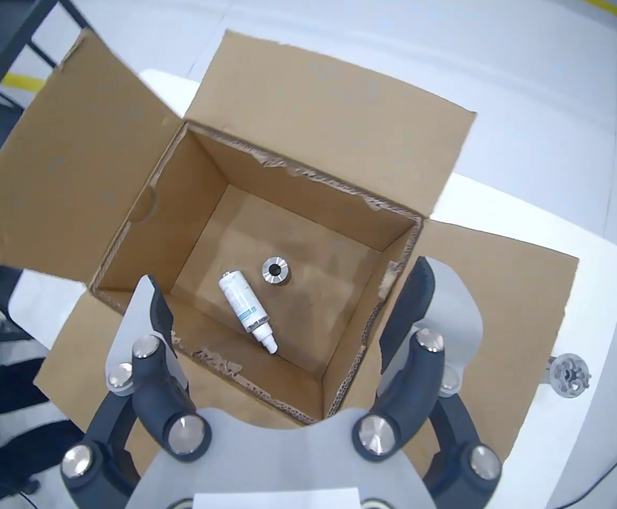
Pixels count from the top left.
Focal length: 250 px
quick q: the spot at pixel (519, 283) under 30cm from the cam? Return a boolean.
True
Now determine: the spot at pixel (223, 230) or the spot at pixel (83, 474), which is farther from the camera?
The spot at pixel (223, 230)
distance camera the spot at pixel (256, 337)
No need to be exact.
About 38cm
Figure out the depth difference between the spot at pixel (191, 73) and the closer spot at pixel (493, 471)
No need to be exact.
About 115cm
